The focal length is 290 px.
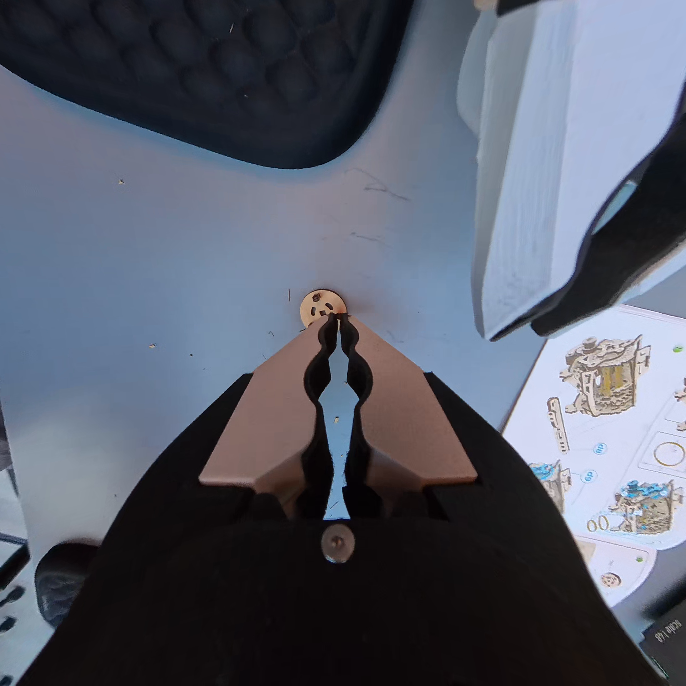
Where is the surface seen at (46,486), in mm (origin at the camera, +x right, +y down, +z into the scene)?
(-237, 114, 230)

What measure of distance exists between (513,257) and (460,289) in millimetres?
97

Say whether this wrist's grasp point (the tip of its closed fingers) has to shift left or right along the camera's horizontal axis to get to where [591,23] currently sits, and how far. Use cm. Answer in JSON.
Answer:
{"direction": "right", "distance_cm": 3.1}

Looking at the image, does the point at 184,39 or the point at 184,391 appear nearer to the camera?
the point at 184,39

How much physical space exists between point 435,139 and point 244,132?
0.08 meters

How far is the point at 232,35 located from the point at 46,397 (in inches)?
9.40

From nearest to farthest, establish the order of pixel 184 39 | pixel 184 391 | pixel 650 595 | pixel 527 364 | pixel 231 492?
1. pixel 231 492
2. pixel 184 39
3. pixel 527 364
4. pixel 184 391
5. pixel 650 595

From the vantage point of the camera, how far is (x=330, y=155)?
0.426ft

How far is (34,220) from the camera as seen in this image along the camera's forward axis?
0.15 m

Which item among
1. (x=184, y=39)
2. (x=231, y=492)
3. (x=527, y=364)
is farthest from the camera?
(x=527, y=364)

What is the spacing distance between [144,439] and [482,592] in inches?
9.07

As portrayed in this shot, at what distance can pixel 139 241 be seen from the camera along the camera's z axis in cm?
15.4

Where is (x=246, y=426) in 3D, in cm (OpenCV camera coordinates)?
(-2.6, 2.2, 7.7)

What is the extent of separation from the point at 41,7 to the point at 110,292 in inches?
4.48

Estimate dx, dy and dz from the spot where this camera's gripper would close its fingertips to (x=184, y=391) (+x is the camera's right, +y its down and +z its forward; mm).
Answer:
(-101, 45, 34)

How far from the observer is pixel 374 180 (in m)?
0.14

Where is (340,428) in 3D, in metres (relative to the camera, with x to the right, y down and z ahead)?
(-0.002, 0.056, 0.189)

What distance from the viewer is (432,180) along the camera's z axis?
0.13 meters

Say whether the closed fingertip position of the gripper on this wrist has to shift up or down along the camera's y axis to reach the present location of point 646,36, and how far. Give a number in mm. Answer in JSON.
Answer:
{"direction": "up", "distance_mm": 24}

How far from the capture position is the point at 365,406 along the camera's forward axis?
3.27 inches

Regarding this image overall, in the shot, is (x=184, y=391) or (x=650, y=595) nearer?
(x=184, y=391)

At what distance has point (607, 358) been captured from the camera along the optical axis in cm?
15.8

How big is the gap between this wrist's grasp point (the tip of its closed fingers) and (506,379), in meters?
0.10

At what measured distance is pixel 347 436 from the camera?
0.628ft

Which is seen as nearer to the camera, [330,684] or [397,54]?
[330,684]

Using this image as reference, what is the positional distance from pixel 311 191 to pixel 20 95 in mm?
140

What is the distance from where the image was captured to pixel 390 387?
9.0cm
